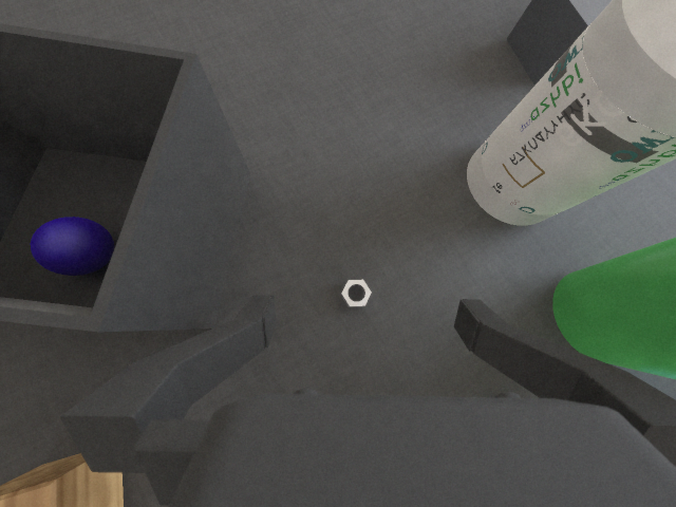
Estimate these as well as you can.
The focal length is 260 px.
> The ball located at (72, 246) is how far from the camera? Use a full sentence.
The picture puts the ball located at (72, 246) at a depth of 0.104 m.
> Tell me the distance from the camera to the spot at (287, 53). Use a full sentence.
The spot at (287, 53) appears at a camera distance of 0.173 m.
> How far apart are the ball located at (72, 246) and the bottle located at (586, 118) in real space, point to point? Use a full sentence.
The estimated distance from the bottle located at (586, 118) to the ball located at (72, 246) is 0.199 m.
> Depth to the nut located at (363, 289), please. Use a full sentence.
The range from the camera to the nut located at (363, 289) is 0.129 m.
